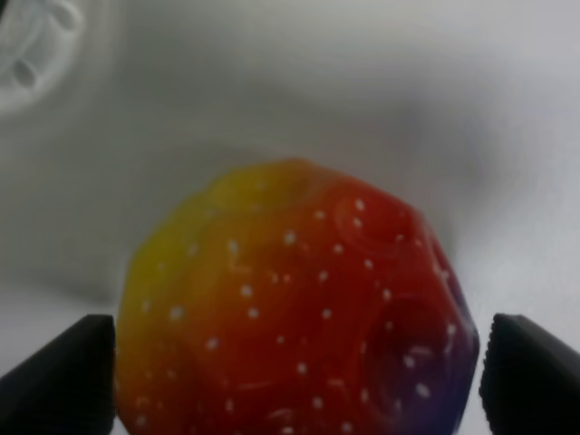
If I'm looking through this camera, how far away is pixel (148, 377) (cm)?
8.6

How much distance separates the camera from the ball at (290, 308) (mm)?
80

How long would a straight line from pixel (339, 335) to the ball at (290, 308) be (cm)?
0.8

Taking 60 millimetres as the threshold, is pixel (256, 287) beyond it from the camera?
yes

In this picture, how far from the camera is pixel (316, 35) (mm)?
128

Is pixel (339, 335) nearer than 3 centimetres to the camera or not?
no

